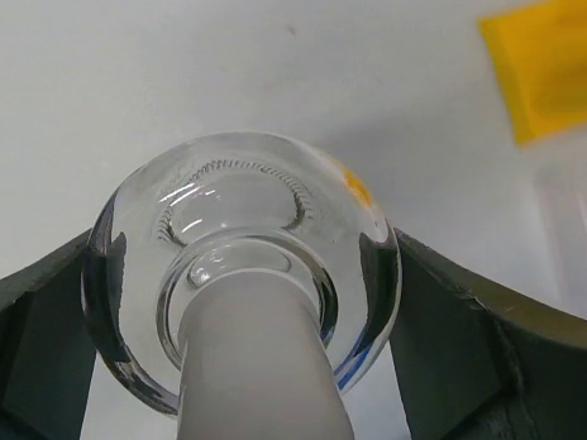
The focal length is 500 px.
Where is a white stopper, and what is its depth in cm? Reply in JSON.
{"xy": [262, 379], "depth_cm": 7.7}
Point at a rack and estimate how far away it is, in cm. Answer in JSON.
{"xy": [572, 57], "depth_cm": 26.9}
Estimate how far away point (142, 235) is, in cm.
11.7
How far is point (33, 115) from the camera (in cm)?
29.9
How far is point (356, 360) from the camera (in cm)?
12.4
